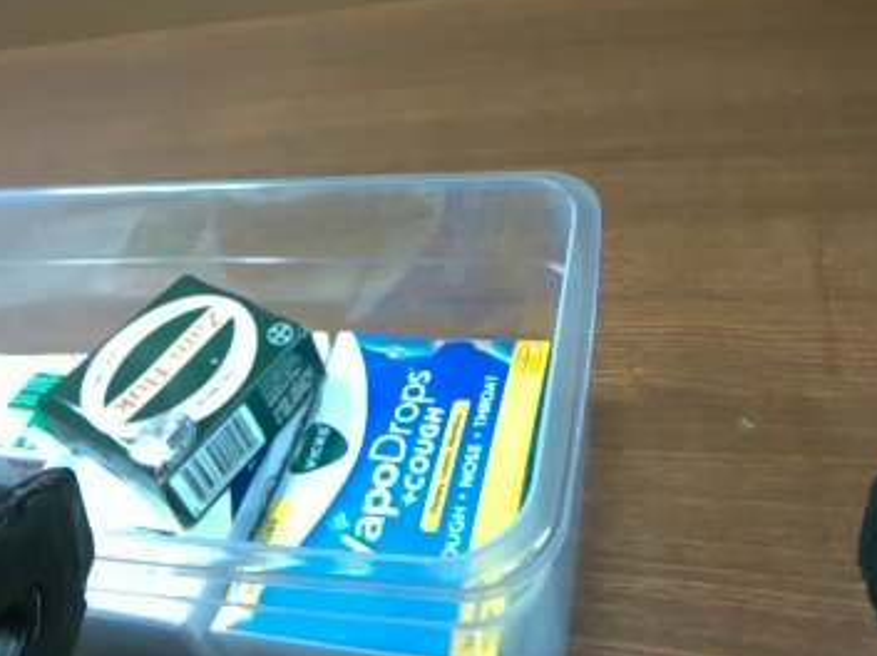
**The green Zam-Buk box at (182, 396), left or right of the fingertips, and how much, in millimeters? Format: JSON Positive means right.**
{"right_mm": -96}

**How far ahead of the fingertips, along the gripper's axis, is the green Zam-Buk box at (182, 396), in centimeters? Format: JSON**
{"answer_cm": 12.5}

